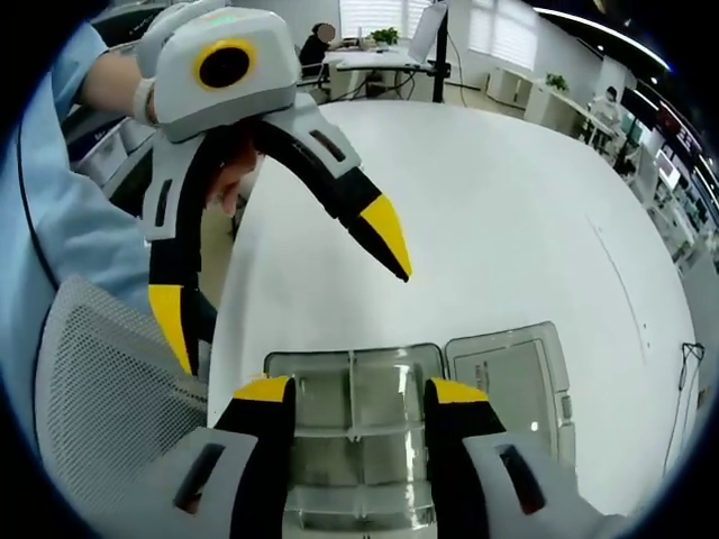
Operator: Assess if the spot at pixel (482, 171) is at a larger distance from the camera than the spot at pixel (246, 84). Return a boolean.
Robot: true
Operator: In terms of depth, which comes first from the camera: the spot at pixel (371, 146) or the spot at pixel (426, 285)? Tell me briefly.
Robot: The spot at pixel (426, 285), by the look of it.
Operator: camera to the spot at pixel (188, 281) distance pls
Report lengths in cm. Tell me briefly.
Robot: The camera is 9.3 cm from the spot at pixel (188, 281).
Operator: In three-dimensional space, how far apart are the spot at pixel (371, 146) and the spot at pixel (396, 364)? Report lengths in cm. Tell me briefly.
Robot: 33.9 cm
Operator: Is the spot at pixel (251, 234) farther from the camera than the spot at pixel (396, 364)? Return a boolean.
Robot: true
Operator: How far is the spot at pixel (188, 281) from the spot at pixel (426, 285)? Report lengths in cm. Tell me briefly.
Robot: It comes to 19.1 cm.
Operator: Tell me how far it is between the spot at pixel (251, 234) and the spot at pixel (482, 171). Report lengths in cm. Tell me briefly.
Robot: Estimated: 35.4 cm.
